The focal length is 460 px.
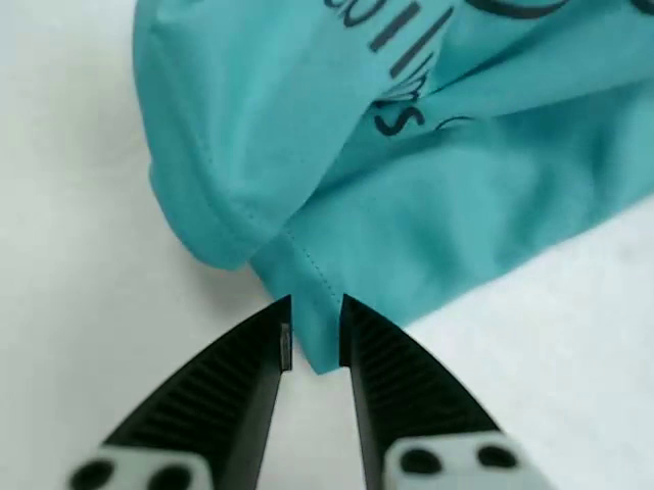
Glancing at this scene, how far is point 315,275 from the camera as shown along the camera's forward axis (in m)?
0.150

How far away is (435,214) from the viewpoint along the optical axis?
0.144m

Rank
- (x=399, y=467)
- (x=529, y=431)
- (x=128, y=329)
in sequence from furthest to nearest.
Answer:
(x=128, y=329)
(x=529, y=431)
(x=399, y=467)

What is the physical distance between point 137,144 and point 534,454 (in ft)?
0.577

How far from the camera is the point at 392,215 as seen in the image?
0.480 ft

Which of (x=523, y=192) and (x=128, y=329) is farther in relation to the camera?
(x=128, y=329)

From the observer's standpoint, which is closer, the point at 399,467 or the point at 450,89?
the point at 399,467

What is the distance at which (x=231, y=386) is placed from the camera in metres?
0.096

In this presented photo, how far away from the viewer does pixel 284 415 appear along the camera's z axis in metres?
0.175

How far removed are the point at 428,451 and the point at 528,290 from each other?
84 millimetres

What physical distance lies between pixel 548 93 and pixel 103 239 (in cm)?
16.5

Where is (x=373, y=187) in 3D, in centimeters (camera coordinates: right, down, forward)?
(1.5, -1.9, 14.7)

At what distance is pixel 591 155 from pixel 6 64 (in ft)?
0.717

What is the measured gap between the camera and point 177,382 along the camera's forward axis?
3.78 inches

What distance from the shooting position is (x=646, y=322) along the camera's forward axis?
0.442 feet

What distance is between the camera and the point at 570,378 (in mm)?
144

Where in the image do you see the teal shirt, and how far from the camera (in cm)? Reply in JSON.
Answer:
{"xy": [409, 153], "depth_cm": 14.3}

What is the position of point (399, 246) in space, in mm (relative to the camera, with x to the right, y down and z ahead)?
(23, 0, 147)
